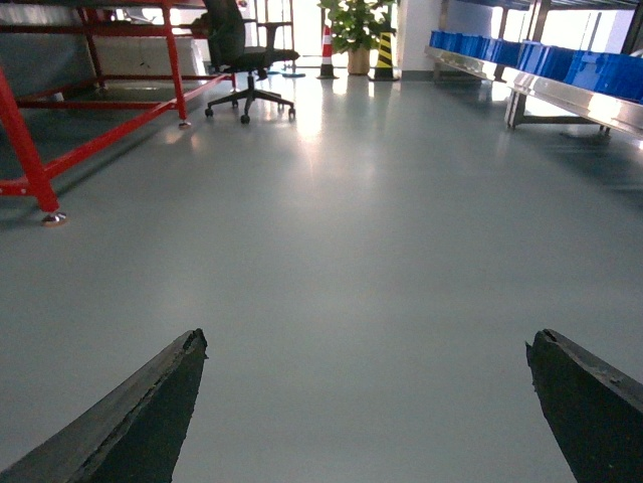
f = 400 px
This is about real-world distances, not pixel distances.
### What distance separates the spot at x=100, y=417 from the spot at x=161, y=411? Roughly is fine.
1 cm

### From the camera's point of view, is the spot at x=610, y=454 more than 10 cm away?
no

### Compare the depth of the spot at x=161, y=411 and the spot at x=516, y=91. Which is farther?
the spot at x=516, y=91

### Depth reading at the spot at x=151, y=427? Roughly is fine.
8 cm

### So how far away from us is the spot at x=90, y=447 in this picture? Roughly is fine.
6 cm

